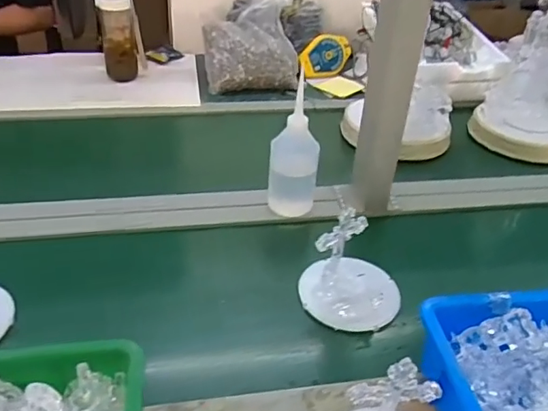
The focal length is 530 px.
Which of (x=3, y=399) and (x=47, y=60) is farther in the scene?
(x=47, y=60)

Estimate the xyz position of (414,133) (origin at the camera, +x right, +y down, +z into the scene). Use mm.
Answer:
(264, -135, 997)

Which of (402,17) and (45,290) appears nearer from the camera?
(402,17)

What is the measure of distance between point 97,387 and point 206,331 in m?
0.51

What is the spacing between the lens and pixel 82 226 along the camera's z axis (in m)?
0.94

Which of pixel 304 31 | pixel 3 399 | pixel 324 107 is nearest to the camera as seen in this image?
pixel 3 399

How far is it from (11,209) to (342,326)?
1.993 ft

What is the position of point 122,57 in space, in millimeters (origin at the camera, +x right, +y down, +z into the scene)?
(-350, -343, 1229)

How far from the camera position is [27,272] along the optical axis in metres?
0.94

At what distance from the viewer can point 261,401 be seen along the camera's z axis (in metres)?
0.56

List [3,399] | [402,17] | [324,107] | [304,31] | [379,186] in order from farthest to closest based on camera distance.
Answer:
[304,31]
[324,107]
[379,186]
[402,17]
[3,399]

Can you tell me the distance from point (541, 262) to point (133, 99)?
1.02 metres

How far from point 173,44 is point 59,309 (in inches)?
30.21

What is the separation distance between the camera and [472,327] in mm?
565

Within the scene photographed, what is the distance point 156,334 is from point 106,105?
20.05 inches

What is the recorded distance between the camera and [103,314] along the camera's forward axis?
38.94 inches

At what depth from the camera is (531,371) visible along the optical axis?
1.787 feet

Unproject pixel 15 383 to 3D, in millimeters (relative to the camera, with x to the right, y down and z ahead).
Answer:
(-238, 164, 488)

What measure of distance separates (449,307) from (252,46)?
0.83 meters

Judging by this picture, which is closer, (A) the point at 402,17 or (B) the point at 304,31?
(A) the point at 402,17

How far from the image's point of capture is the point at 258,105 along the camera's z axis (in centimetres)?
122.1

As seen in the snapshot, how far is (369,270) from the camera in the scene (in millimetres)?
731

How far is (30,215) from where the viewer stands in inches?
36.40
